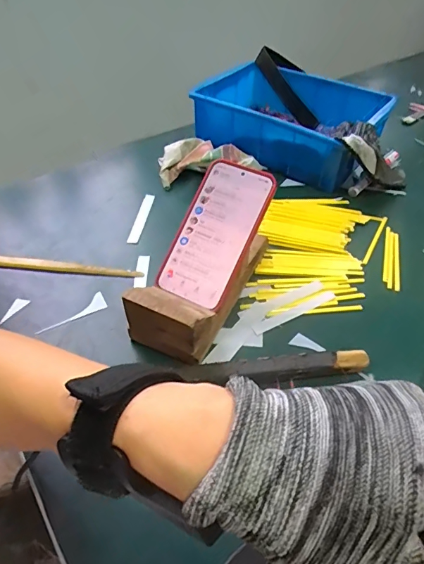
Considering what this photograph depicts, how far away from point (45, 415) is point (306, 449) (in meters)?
0.137

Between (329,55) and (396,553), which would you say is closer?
(396,553)

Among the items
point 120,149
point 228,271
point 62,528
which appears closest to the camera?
point 62,528

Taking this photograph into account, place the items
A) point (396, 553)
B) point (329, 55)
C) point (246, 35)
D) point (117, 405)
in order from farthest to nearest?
point (329, 55)
point (246, 35)
point (117, 405)
point (396, 553)

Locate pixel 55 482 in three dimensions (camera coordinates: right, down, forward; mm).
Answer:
(-129, 165, 344)

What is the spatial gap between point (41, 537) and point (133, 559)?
0.778 m

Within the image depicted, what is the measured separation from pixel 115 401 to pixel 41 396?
66 mm

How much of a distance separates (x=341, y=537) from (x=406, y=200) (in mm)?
593

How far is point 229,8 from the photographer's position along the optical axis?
1.494 metres

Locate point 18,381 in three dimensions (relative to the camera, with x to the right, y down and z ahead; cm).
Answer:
(-9.4, 4.8, 20.3)

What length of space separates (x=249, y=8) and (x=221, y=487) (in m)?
1.767

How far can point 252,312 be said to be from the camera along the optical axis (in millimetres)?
470

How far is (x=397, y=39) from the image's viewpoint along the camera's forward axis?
5.910 feet

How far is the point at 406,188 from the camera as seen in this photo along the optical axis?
2.111 feet

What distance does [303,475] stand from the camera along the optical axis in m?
0.134

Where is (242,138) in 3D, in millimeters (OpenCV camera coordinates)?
(50, -235, 687)

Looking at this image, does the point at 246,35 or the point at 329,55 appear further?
the point at 329,55

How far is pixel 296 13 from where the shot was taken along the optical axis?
1.651m

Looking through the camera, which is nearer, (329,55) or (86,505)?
(86,505)

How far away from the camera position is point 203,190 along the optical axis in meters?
0.473

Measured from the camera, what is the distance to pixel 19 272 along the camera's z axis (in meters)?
0.507

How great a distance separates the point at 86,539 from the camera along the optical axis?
1.066 ft

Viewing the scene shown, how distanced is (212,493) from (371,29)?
81.92 inches
